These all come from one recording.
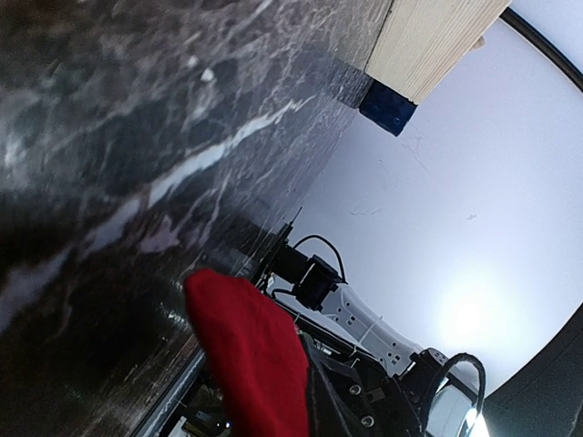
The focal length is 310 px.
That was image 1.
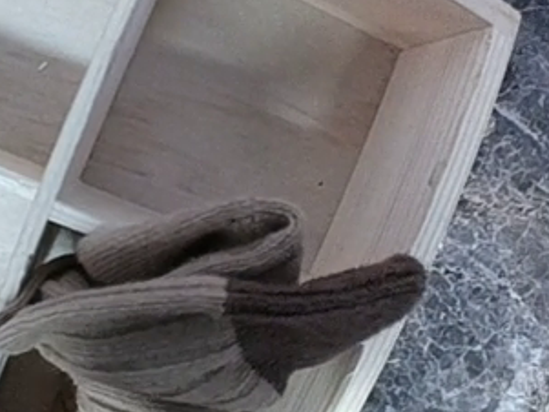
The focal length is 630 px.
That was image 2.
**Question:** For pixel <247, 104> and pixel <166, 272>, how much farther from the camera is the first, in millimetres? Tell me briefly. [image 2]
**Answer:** Pixel <247, 104> sits 69 millimeters further back.

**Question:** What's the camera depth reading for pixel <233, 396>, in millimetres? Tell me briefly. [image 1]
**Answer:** 76 millimeters or so.

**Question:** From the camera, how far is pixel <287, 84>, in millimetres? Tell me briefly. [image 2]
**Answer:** 173 millimeters.

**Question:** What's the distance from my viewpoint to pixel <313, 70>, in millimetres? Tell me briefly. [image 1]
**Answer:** Estimated at 91 millimeters.

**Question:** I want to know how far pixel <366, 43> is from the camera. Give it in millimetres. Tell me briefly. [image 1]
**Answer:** Approximately 157 millimeters.

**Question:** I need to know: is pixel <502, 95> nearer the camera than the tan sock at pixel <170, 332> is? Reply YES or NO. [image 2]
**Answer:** NO

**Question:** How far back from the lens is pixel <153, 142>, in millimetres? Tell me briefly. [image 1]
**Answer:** That's 38 millimeters.

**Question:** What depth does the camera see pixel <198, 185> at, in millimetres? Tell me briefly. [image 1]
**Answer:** Its depth is about 64 millimeters.

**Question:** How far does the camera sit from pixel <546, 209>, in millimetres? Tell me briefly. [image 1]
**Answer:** It's 642 millimeters away.

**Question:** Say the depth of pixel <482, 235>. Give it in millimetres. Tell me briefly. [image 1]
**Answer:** Somewhere near 710 millimeters.

